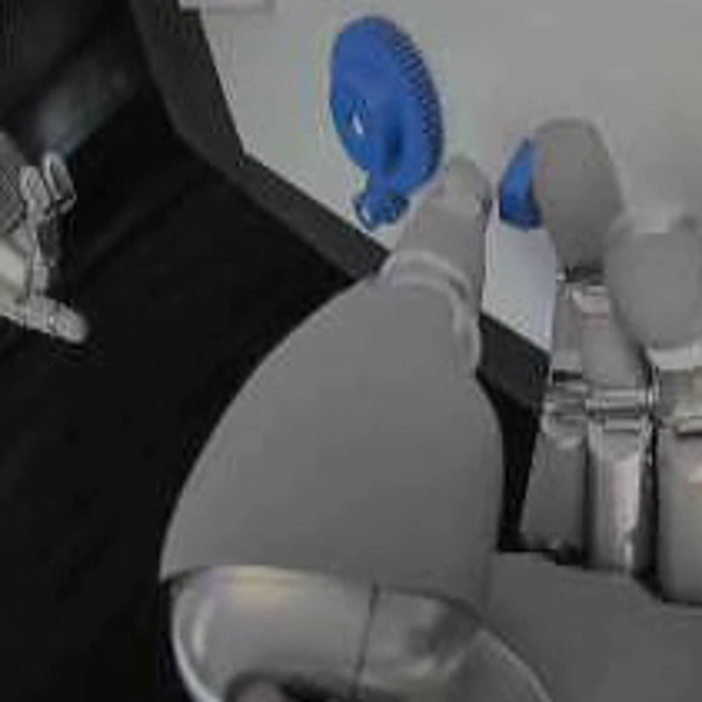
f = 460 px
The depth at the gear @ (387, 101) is 14.9 cm.
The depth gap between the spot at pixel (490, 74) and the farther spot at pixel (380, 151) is 3.4 cm.
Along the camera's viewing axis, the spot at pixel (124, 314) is 95.9 cm out.
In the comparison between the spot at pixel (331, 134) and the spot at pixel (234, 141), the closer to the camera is the spot at pixel (331, 134).
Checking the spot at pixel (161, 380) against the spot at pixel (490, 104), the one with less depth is the spot at pixel (490, 104).
